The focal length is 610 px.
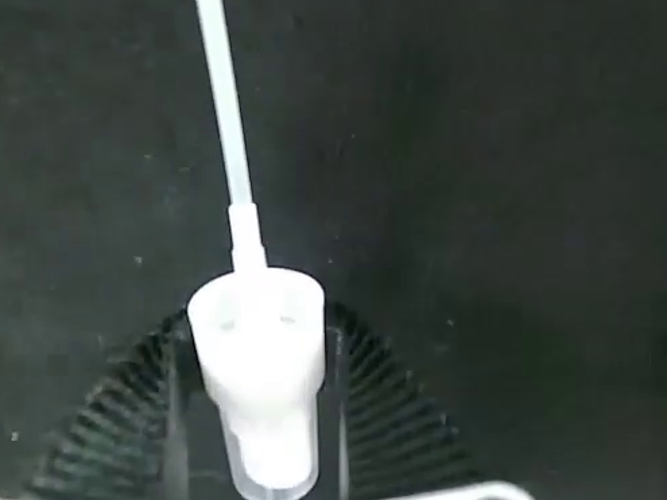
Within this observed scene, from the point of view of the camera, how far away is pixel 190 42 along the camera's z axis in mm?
135

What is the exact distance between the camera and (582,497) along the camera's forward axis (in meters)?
0.173

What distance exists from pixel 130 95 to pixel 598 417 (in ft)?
0.466

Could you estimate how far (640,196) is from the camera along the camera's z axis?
14.4cm

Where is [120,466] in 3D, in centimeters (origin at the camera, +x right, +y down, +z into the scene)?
(-3.1, 3.1, 8.8)

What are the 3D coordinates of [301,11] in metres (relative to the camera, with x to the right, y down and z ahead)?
(-0.007, -0.052, 0.132)

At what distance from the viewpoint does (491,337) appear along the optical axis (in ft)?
0.515

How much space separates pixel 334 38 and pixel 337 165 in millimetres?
28

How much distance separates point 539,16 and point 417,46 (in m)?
0.026

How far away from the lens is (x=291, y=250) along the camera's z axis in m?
0.149

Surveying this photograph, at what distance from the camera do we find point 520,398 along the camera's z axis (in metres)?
0.163

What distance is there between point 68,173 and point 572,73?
11.7 cm

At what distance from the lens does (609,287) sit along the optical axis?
151 mm

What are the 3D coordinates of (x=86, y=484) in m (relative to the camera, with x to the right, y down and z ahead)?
(-0.035, 0.033, 0.085)

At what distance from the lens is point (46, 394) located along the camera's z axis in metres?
0.159

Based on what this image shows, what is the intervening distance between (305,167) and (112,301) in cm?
5.9

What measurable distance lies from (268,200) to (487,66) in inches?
2.25

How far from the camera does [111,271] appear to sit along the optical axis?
0.487 feet
